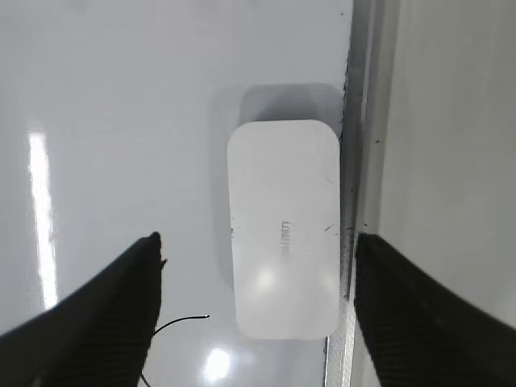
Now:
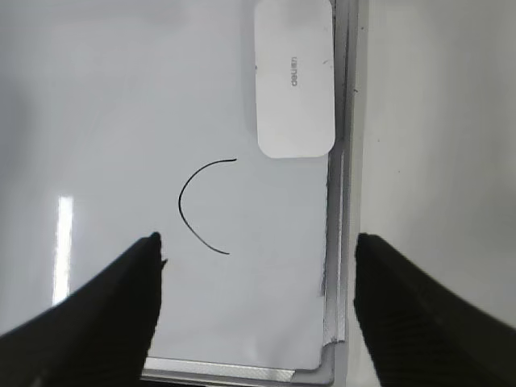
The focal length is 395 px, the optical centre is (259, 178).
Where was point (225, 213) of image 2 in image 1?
[200, 376]
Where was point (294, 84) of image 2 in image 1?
[286, 257]
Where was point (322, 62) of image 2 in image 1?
[326, 229]
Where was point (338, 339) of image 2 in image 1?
out of view
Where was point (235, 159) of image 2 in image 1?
[208, 315]
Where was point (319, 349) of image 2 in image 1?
out of view
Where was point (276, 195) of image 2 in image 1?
[264, 356]
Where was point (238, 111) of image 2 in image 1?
[209, 256]
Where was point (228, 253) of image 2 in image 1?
out of view
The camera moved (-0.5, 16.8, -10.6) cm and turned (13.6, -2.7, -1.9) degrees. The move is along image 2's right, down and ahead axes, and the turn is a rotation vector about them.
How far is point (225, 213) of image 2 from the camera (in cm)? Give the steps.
Same point in image 1: (200, 376)
Lens distortion: small
With the camera's turn undone = (200, 376) rotated by (-13.6, 2.7, 1.9) degrees = (201, 508)
Shift in y = 508 - 213 = 295 px
Pixels from centre = 508 - 178 = 330 px
Depth = (focal length * move down - pixels from centre * move ahead) / shift = (395 * 16.8 - 330 * (-10.6)) / 295 = (6636 - (-3498)) / 295 = 10134 / 295 = 34.4 cm
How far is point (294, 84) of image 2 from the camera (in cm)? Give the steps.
Same point in image 1: (286, 257)
Lens distortion: small
With the camera's turn undone = (286, 257) rotated by (-13.6, 2.7, 1.9) degrees = (303, 363)
Shift in y = 363 - 84 = 279 px
Pixels from centre = 363 - 178 = 185 px
Depth = (focal length * move down - pixels from centre * move ahead) / shift = (395 * 16.8 - 185 * (-10.6)) / 279 = (6636 - (-1961)) / 279 = 8597 / 279 = 30.8 cm
